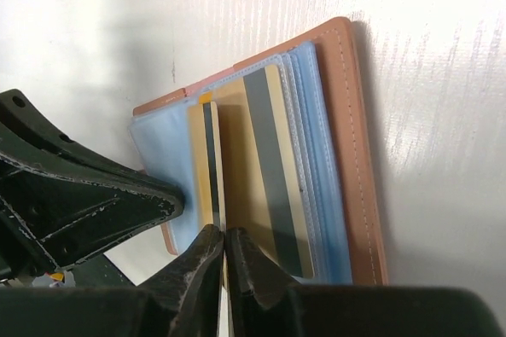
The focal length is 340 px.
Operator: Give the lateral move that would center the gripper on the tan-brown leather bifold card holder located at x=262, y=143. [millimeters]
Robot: 16mm to the right
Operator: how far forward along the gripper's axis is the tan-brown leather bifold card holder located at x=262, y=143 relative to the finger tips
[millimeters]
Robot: 23mm
